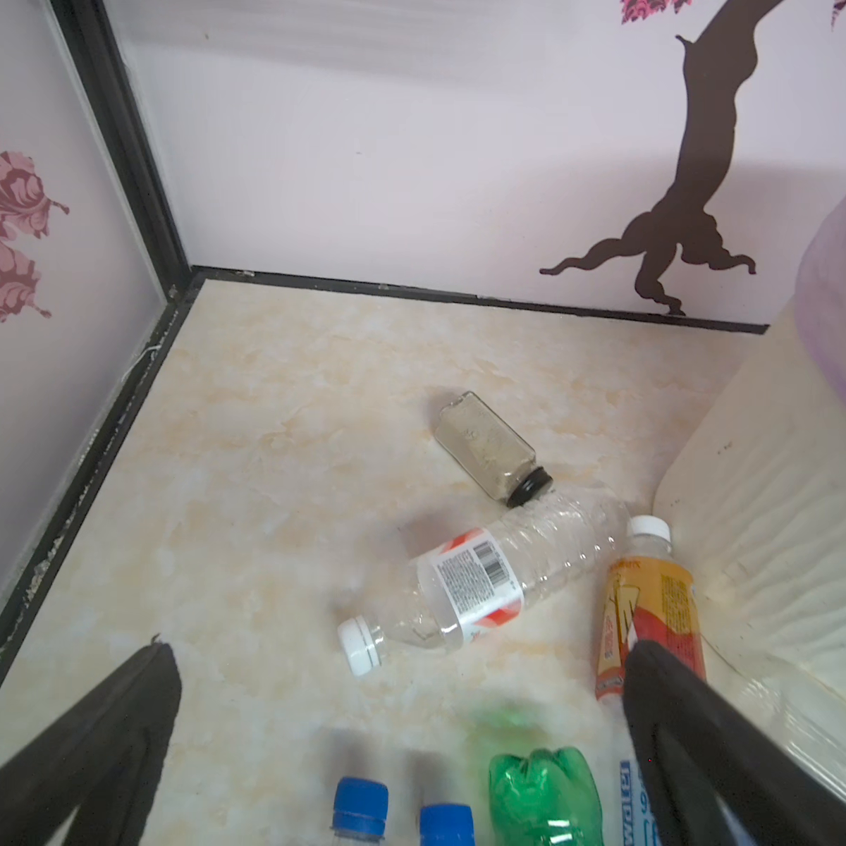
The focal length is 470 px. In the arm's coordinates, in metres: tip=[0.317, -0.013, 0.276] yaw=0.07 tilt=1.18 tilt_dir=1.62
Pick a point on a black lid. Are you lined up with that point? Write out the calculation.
Black lid: pixel (529, 488)
Spot straight below the gripper: (379, 780)
Error right in the image ≈ 0.119 m
Error up in the image ≈ 0.176 m
Image right, in the arm's axes = (cos(yaw), sin(yaw)) = (cos(0.07), sin(0.07)) = (0.998, 0.070)
Image up, in the arm's axes = (-sin(yaw), cos(yaw)) = (-0.070, 0.998)
Move = error right × image right + error up × image up = 0.119 × (0.998, 0.070) + 0.176 × (-0.070, 0.998) = (0.106, 0.184) m
Target = tip + move = (0.317, -0.013) + (0.106, 0.184) = (0.423, 0.171) m
Distance to move = √(0.106² + 0.184²) = 0.212 m
Lined up (within 0.02 m)? 0.212 ≥ 0.02, so no
